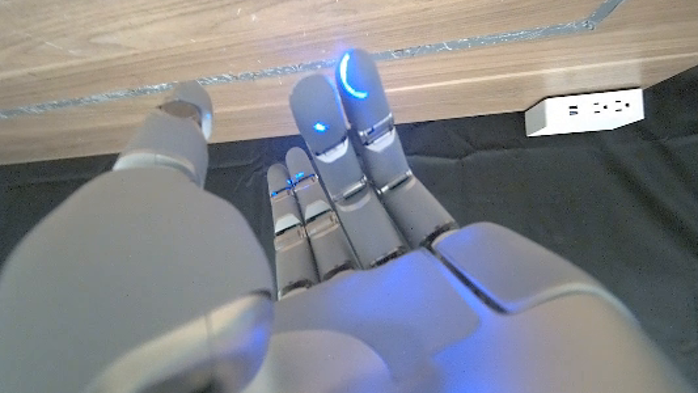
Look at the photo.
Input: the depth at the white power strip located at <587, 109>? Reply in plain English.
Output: The camera is 48.0 cm from the white power strip located at <587, 109>.
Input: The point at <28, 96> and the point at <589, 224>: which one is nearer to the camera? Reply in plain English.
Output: Closer: the point at <28, 96>
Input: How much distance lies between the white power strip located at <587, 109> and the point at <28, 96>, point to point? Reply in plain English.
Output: roughly 78.4 cm
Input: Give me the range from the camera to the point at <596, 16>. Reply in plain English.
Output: Approximately 28.8 cm.
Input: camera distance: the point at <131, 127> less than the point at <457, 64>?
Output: no
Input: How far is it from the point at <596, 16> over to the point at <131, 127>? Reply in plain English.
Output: About 63.6 cm, straight-line.
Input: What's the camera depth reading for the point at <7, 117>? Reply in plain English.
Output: Depth: 40.4 cm.
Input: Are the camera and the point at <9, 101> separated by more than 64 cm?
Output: no
